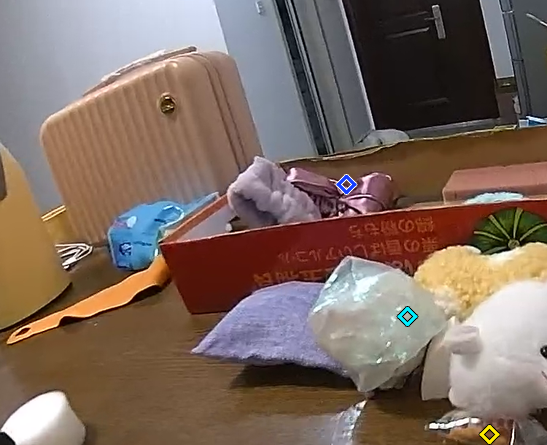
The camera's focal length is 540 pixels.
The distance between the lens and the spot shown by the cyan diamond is 25.2 cm.
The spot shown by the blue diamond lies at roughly 60.5 cm from the camera.
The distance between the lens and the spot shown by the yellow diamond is 21.3 cm.
